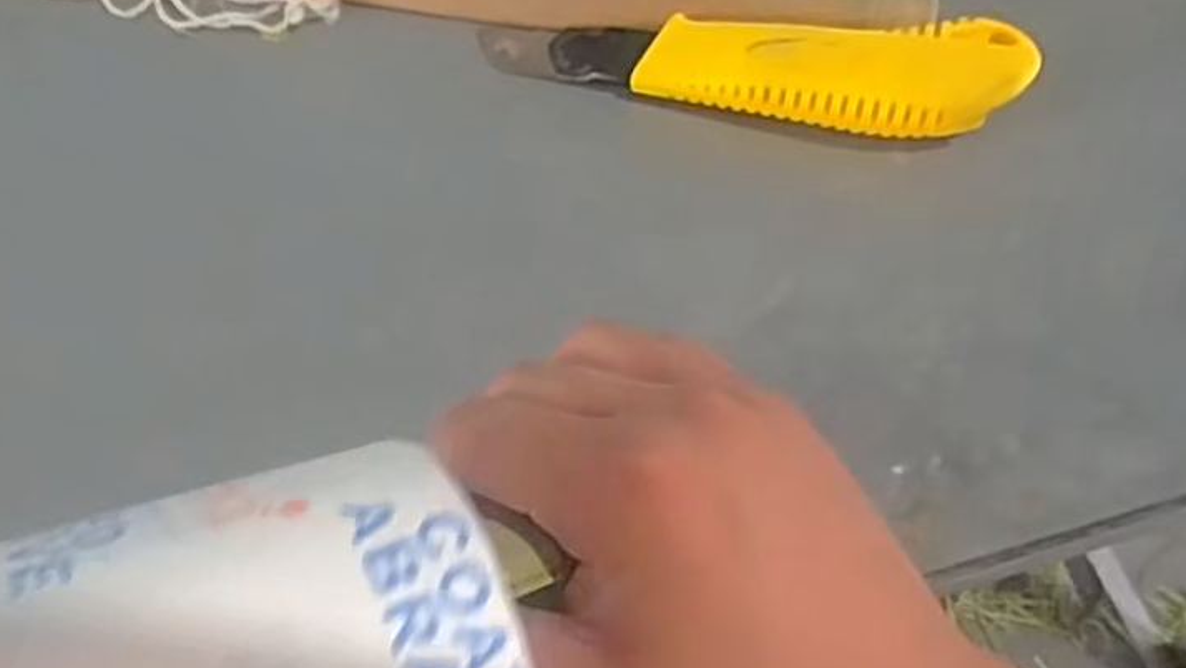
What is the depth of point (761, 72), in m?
0.32
